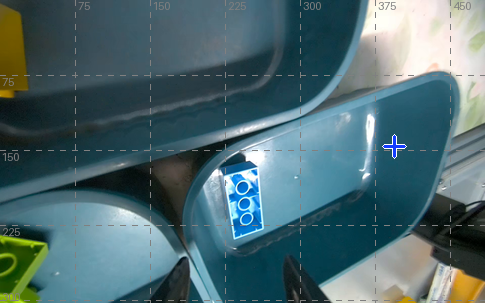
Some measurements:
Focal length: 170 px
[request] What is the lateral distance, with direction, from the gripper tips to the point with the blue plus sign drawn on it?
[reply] right 7 in
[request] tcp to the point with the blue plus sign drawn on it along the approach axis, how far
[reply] about 4 in
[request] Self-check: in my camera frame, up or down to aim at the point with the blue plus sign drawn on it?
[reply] up
